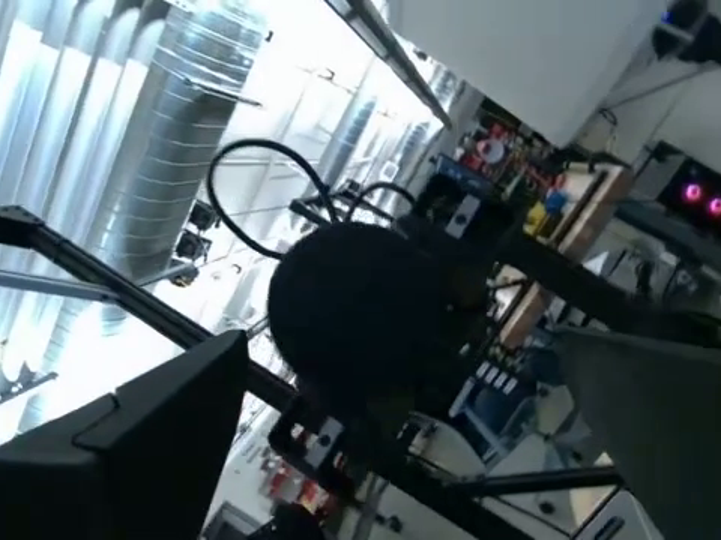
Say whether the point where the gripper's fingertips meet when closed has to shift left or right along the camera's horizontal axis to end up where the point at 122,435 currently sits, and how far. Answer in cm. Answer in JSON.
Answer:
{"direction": "left", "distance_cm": 4.2}

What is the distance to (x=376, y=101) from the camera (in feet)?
15.622

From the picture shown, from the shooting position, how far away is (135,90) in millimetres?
2108

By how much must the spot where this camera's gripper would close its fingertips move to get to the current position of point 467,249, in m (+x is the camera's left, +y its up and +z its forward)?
(-0.046, 0.029, 0.153)

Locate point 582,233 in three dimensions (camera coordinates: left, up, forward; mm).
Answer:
(-807, 134, 1764)

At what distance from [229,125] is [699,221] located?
249.7 centimetres

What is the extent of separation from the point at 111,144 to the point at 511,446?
7.673 feet

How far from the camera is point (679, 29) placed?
0.393m

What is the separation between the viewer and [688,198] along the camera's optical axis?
7.219 ft

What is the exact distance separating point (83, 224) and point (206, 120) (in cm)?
85.0

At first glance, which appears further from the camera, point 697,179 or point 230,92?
point 230,92

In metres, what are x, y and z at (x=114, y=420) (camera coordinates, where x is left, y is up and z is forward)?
(0.033, -0.020, 0.066)

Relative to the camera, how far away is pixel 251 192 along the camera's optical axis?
3.924 m

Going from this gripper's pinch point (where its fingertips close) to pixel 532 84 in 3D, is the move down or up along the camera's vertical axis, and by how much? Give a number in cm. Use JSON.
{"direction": "up", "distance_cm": 18.1}

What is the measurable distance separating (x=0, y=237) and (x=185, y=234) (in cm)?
271.0

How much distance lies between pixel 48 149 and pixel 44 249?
4.516 feet

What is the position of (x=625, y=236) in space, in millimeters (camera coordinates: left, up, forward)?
(-1728, 220, 3146)

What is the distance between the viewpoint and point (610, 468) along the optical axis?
63.1cm

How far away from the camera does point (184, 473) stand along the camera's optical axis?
0.078m

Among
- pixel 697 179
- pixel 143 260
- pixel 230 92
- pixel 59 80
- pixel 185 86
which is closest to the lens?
pixel 59 80

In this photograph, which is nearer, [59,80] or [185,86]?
[59,80]

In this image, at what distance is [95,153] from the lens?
2141mm

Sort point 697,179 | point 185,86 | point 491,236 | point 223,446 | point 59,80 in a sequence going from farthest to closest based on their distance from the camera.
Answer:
point 185,86 → point 697,179 → point 59,80 → point 491,236 → point 223,446

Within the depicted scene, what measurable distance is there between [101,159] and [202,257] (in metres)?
1.423

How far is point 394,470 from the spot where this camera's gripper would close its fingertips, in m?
0.641

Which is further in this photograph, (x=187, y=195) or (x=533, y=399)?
(x=187, y=195)

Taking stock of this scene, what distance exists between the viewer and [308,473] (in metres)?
0.252
